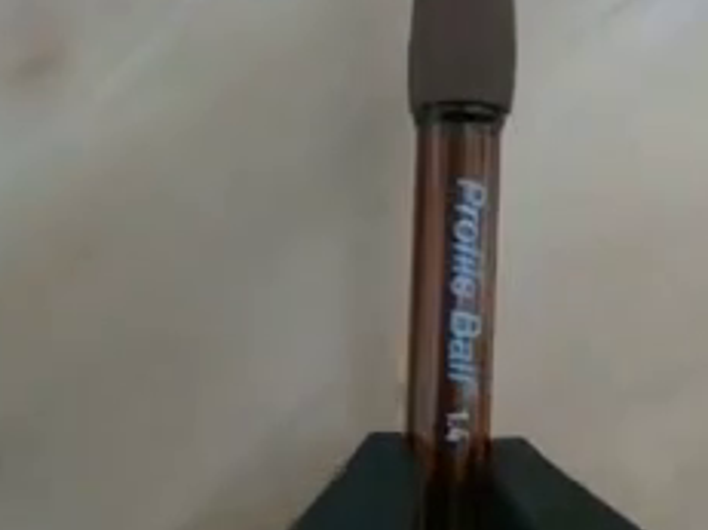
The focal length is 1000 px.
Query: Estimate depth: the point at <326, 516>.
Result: around 8.4 centimetres
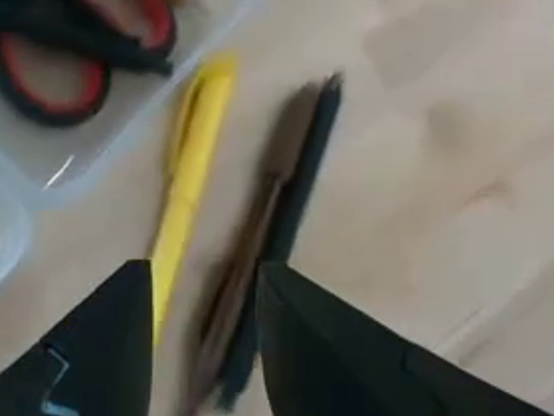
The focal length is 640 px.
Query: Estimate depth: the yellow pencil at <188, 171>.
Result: around 23.4 centimetres
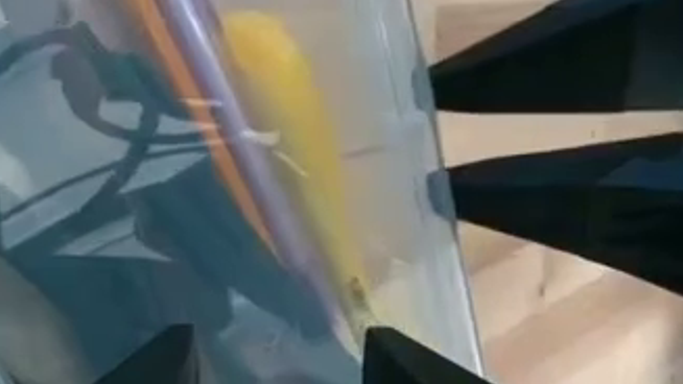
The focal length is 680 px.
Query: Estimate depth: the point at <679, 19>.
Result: around 15.3 centimetres
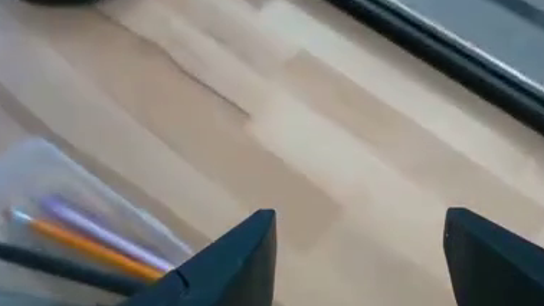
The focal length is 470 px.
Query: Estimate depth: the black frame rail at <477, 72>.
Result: around 33.9 centimetres
